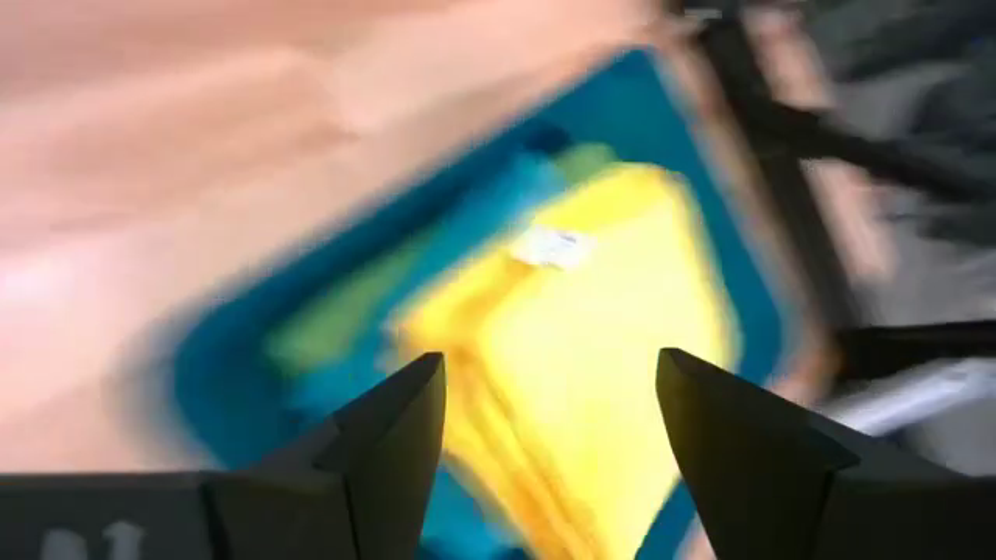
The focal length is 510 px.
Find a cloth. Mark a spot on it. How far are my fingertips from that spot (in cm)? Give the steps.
Where the fingertips would meet: at (549, 373), depth ≈ 11.0 cm
Cloth: at (551, 319), depth ≈ 16.2 cm
Ahead = object depth − fingertip depth = 16.2 − 11.0 = 5.2 cm
Right of the fingertips ≈ 0.6 cm
Down from the fingertips ≈ -0.8 cm
Distance = √(ahead² + right² + down²) = √(5.2² + 0.6² + (-0.8)²) = 5.3 cm
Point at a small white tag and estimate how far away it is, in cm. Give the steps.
Location: (548, 248)
Edge pixels: (517, 242), (587, 254)
Span in pixels = √((587 − 517)² + (254 − 242)²) = 71 px
Actual span ≈ 2.5 cm
Depth = focal length × actual span / span in pixels = 510 × 2.5 / 71 = 18.0 cm
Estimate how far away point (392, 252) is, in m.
0.22
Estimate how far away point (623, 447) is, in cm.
16.9
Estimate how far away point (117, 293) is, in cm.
16.6
